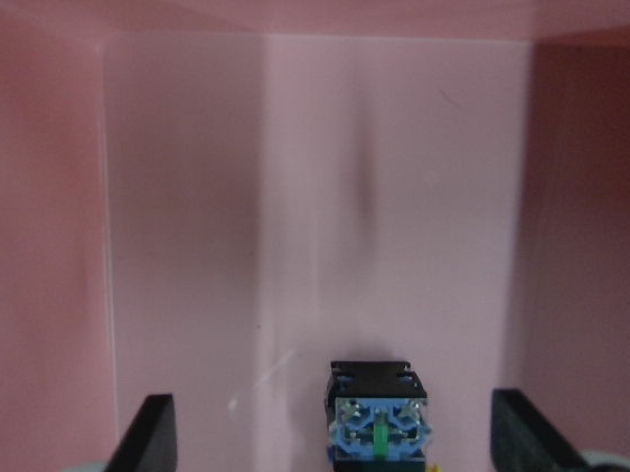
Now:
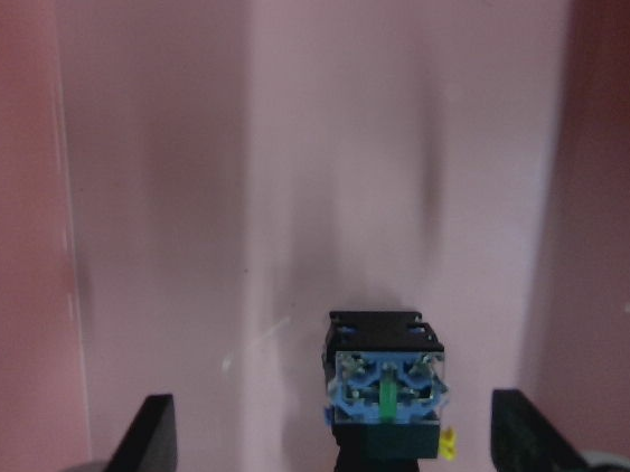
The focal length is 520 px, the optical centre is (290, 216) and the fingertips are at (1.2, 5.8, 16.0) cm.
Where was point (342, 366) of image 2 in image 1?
[341, 410]
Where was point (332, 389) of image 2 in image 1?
[333, 431]
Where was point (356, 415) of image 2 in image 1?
[353, 453]
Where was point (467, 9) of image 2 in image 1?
[440, 110]
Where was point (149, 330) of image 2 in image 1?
[173, 378]
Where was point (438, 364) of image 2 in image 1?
[422, 408]
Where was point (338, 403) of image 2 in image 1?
[338, 442]
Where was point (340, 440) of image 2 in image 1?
out of view
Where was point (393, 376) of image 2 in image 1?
[384, 419]
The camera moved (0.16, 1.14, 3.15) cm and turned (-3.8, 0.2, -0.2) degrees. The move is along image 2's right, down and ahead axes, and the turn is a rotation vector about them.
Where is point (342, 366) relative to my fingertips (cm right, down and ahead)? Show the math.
In image 1: (341, 410)
Lens distortion: small
With the camera's turn undone = (341, 410) rotated by (3.8, -0.2, 0.2) degrees = (337, 372)
Parallax in y = 372 - 366 = 6 px, too small to triangulate
Depth ~ 15.6 cm
Right of the camera = (x - centre x) * depth / focal length = (342 - 290) * 15.6 / 520 = 1.6 cm
Down from the camera = (y - centre y) * depth / focal length = (366 - 216) * 15.6 / 520 = 4.5 cm
From the fingertips = (right, down, depth) - fingertips = (1.6, 4.5, 15.6) - (1.2, 5.8, 16.0) = (0.4, -1.3, -0.4) cm
Between the fingers? maybe
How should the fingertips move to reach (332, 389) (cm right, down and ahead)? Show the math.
In image 1: (333, 431)
Lens distortion: small
With the camera's turn undone = (333, 431) rotated by (3.8, -0.2, 0.2) degrees = (329, 392)
Parallax in x = 329 - 332 = -3 px, too small to triangulate
Depth ~ 15.6 cm
Right of the camera = (x - centre x) * depth / focal length = (332 - 290) * 15.6 / 520 = 1.3 cm
Down from the camera = (y - centre y) * depth / focal length = (389 - 216) * 15.6 / 520 = 5.2 cm
From the fingertips = (right, down, depth) - fingertips = (1.3, 5.2, 15.6) - (1.2, 5.8, 16.0) = (0.1, -0.6, -0.4) cm
Between the fingers? yes
